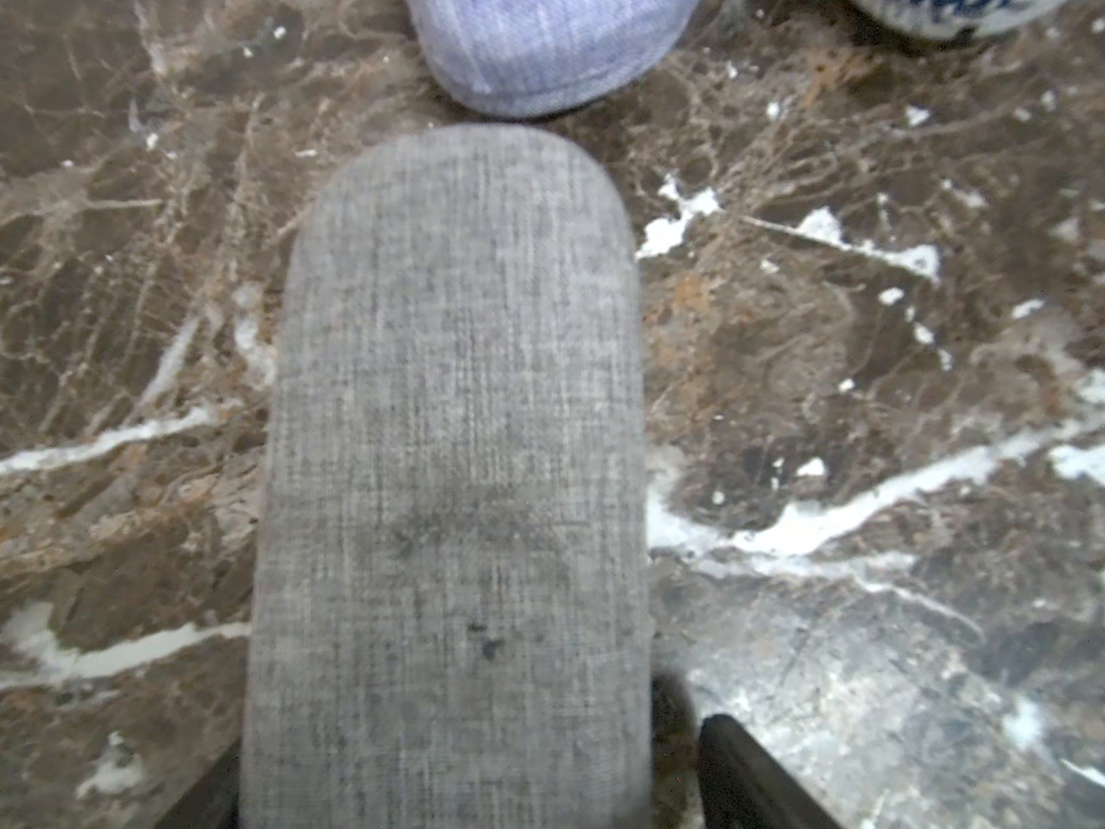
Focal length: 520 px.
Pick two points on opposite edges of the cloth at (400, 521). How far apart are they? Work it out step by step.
Physical size ≈ 5.5 cm
Edges: (262, 521), (642, 521)
Size in the image = 642 - 262 = 380 px
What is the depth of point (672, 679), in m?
0.103
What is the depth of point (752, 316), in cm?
11.4
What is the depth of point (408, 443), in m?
0.072
